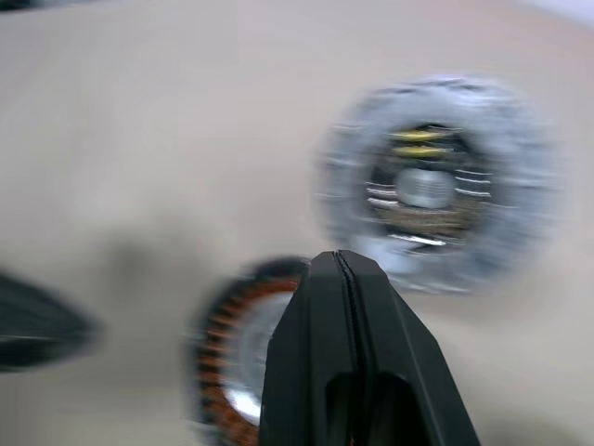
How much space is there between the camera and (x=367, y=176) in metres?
0.161

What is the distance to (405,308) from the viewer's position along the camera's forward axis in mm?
72

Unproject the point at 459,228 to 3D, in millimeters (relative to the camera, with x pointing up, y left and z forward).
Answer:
(-2, -67, 147)

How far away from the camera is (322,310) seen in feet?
0.219

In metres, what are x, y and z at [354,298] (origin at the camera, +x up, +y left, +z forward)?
(-0.015, -0.012, 0.071)

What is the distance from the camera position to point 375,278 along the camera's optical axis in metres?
0.077

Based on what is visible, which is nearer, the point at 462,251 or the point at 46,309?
the point at 46,309

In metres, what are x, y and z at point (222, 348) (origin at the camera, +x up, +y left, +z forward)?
(-0.050, 0.028, 0.144)

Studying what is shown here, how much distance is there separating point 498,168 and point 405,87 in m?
0.048

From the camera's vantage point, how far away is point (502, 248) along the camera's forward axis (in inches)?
5.48

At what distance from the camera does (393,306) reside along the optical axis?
0.070 meters

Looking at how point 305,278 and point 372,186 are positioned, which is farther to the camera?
point 372,186

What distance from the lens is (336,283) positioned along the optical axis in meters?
0.074

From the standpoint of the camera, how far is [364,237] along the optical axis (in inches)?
6.37

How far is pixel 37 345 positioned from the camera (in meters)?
0.107

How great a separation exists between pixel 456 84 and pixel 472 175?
3.6 centimetres

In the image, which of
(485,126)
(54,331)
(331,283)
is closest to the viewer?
(331,283)

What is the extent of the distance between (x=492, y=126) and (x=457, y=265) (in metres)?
0.055

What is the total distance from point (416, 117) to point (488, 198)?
43 millimetres

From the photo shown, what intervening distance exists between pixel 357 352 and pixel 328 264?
0.026 m

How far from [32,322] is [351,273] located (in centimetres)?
9.7

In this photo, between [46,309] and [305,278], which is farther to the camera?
[46,309]

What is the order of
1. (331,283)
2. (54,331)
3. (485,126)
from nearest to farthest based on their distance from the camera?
(331,283) → (54,331) → (485,126)
